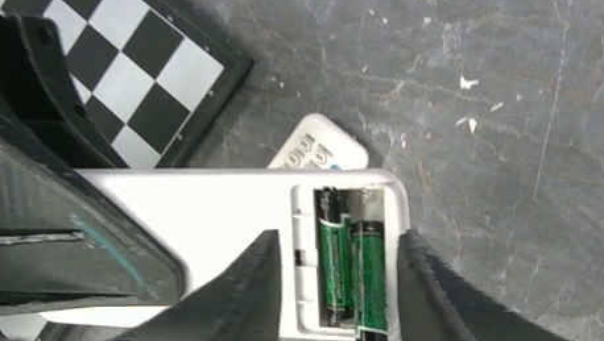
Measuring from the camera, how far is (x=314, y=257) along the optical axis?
0.177 m

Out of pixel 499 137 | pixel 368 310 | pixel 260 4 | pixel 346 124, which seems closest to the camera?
pixel 368 310

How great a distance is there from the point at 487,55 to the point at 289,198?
206 mm

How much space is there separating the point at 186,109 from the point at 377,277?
0.237 m

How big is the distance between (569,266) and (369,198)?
19.3 centimetres

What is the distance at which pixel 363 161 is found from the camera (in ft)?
1.087

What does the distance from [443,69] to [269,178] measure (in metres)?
0.198

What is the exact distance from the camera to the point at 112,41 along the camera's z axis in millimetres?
398

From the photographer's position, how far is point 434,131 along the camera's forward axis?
33.8cm

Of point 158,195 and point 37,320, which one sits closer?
point 158,195

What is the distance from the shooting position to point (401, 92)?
0.347 metres

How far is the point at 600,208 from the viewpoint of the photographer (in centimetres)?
30.4

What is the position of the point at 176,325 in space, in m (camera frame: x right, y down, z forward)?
(-0.019, 0.023, 0.087)

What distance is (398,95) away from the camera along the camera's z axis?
34.7 centimetres

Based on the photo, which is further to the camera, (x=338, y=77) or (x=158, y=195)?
(x=338, y=77)

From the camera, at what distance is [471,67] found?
33.2 centimetres

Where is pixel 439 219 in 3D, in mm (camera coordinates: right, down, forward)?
(83, 29, 335)

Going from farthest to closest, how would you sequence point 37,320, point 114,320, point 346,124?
point 37,320, point 346,124, point 114,320

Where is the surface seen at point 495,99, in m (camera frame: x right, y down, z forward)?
(0.114, -0.042, 0.327)

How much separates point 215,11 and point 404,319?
31.6cm

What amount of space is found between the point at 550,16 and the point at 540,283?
0.153 meters

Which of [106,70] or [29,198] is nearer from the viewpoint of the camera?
[29,198]

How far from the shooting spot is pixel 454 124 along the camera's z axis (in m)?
0.334
